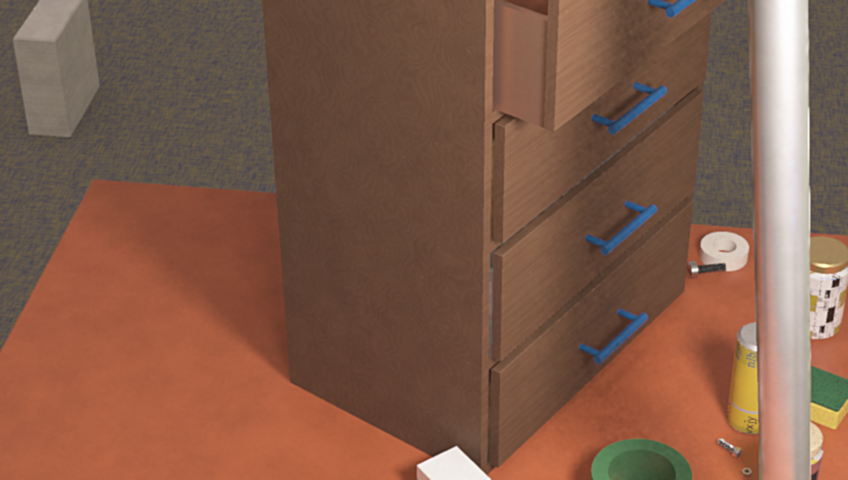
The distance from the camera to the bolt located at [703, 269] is 2.29 m.
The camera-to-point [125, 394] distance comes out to 2.11 m.
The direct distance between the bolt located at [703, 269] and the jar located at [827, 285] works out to 0.20 m.
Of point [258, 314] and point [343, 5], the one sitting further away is point [258, 314].
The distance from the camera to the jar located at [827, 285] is 2.13 m.
